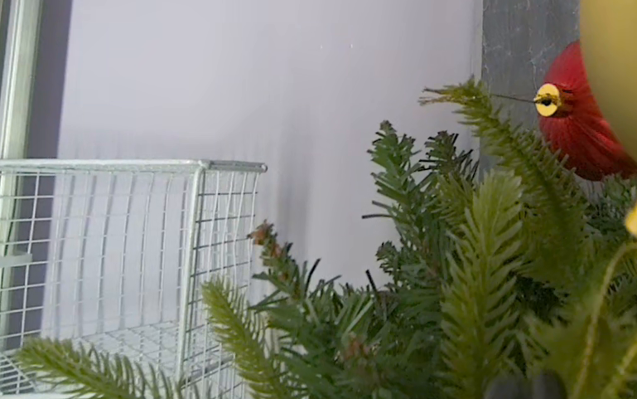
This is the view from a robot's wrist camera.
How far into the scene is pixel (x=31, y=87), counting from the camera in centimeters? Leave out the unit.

44.6

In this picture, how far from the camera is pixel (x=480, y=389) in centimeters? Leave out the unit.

15.9

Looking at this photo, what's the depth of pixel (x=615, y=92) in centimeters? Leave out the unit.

6.6

